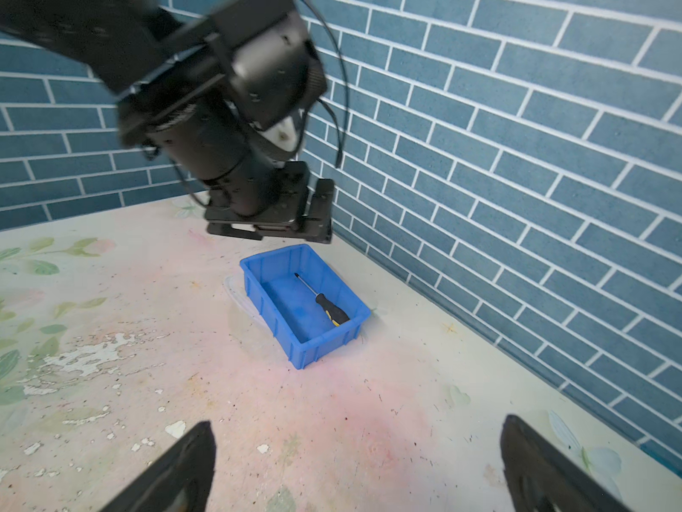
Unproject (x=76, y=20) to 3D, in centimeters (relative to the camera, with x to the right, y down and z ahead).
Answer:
(-13.3, -11.1, 15.3)

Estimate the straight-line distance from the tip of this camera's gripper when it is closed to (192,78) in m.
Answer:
0.202

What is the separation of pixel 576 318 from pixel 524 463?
0.510 m

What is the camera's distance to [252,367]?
41.1cm

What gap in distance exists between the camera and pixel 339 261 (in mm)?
649

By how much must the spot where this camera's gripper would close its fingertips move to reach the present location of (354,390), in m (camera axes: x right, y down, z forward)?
(0.018, 0.130, 0.320)

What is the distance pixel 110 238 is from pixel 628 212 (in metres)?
0.850

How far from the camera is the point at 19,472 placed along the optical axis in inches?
11.19

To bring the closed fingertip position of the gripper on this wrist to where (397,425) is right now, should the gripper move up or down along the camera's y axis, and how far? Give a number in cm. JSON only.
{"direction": "down", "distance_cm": 16.4}

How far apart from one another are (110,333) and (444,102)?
0.617m

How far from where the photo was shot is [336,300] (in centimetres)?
50.2

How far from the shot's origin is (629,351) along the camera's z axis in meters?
0.419

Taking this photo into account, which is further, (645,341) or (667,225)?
(645,341)

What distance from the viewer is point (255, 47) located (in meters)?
0.186

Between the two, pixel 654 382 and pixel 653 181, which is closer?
pixel 653 181

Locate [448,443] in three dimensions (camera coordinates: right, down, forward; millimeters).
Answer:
(147, 238, 379)

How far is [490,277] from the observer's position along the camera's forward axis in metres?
0.530

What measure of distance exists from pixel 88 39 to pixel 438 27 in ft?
1.603

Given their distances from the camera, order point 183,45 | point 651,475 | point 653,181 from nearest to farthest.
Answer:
point 183,45 < point 653,181 < point 651,475

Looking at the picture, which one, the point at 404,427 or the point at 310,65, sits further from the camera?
the point at 404,427

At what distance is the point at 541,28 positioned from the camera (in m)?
0.388

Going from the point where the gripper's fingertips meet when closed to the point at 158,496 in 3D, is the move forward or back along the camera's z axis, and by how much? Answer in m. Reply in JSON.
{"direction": "back", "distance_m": 0.025}

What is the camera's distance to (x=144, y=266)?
0.520 meters

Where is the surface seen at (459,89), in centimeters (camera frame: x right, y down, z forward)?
(19.7, -25.7, 47.4)

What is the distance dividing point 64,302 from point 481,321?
0.703m

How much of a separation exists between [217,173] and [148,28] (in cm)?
8.5

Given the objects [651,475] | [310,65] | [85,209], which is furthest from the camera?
[85,209]
